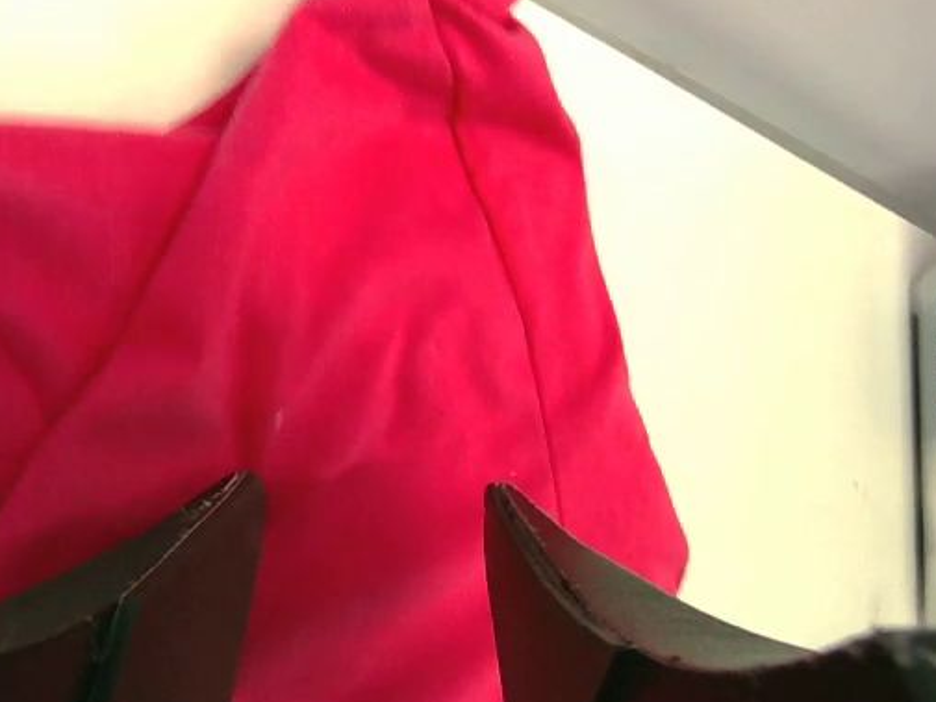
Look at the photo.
Prompt: What's the horizontal offset of the red cloth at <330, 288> from the tool tip in this view? (in cm) Reply in plain English.
Response: 1.0 centimetres left, approximately.

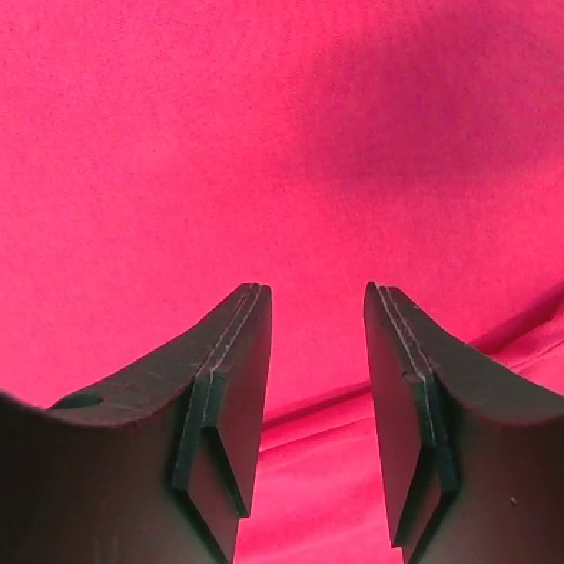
Prompt: What's the horizontal offset of the red cloth at <152, 95> from the tool tip in this view? (in cm) Reply in plain English.
Response: 4.8 centimetres left, approximately.

